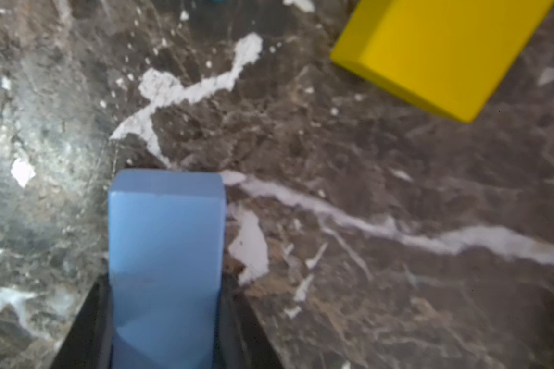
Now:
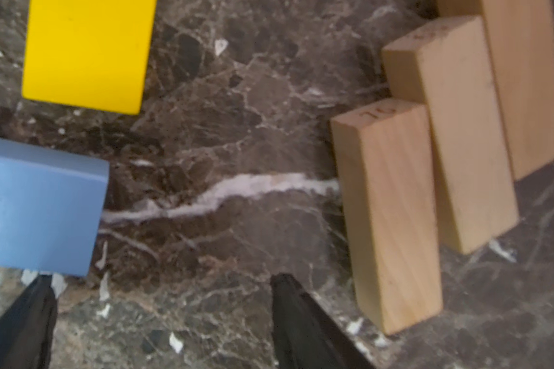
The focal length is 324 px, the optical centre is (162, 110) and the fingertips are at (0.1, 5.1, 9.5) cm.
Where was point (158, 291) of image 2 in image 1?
[355, 315]
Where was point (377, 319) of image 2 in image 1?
out of view
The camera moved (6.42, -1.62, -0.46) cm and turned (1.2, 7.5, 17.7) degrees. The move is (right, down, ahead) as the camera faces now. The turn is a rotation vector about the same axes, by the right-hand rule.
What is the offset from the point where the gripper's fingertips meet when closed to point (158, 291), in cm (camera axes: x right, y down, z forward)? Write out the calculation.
Match in image 1: (355, 315)
Lens distortion: small
Corrected for the turn = (355, 315) rotated by (-1.2, -7.5, -17.7) degrees = (353, 250)
Shift in x = 353 - 158 = 195 px
Pixels from centre = 353 - 162 = 191 px
Depth = (focal length * move right - pixels from centre * move ahead) / shift = (324 * 6.42 - 191 * (-0.46)) / 195 = (2080.08 - (-87.86)) / 195 = 2167.94 / 195 = 11.1 cm
Right of the camera ~ -0.1 cm
Down from the camera ~ 5.8 cm
Offset = (right, down, depth) - fingertips = (-0.1, 5.8, 11.1) - (0.1, 5.1, 9.5) = (-0.2, 0.7, 1.6) cm
Would closing now pinch that exact spot? maybe
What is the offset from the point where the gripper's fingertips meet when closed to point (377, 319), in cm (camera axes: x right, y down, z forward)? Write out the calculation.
Match in image 1: out of view, so can't triangulate
Depth by eye ~ 11.8 cm
Right of the camera ~ 7.9 cm
Down from the camera ~ 7.1 cm
Offset = (right, down, depth) - fingertips = (7.9, 7.1, 11.8) - (0.1, 5.1, 9.5) = (7.8, 2.0, 2.3) cm
Would closing now pinch that exact spot? no
